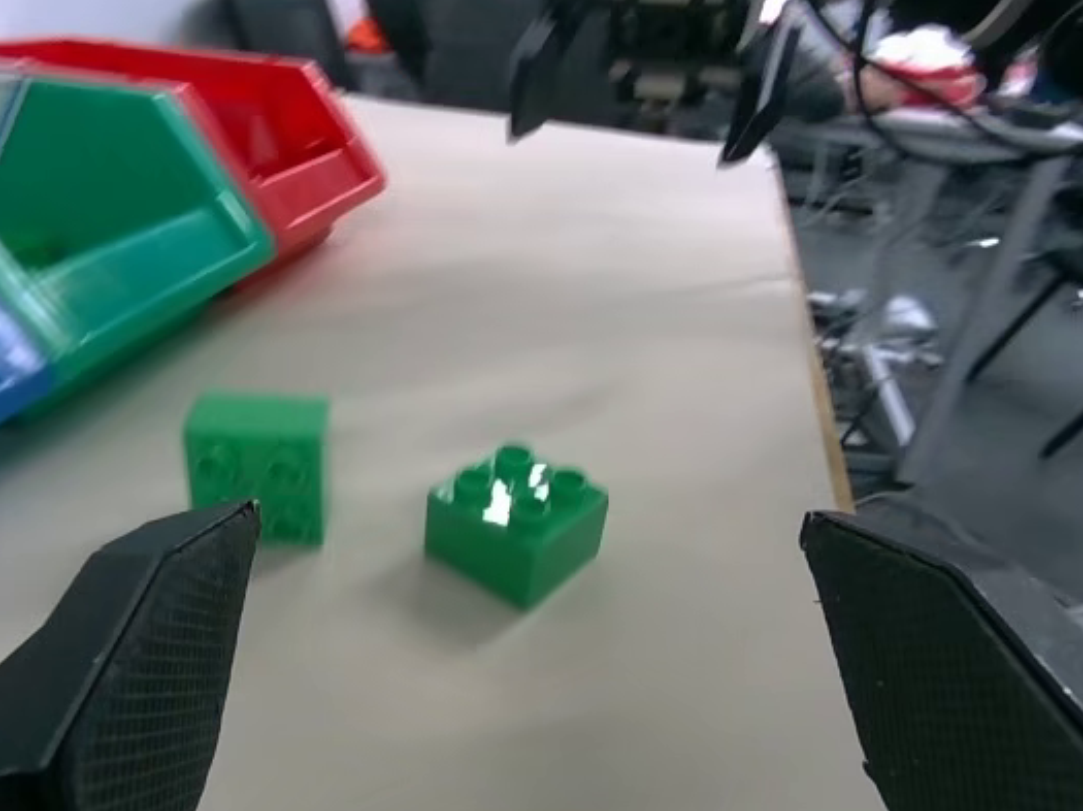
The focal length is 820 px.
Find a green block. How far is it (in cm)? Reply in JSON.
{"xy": [514, 521], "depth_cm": 18.3}
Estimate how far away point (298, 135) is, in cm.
40.0
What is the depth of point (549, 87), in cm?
32.8
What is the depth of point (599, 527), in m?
0.203
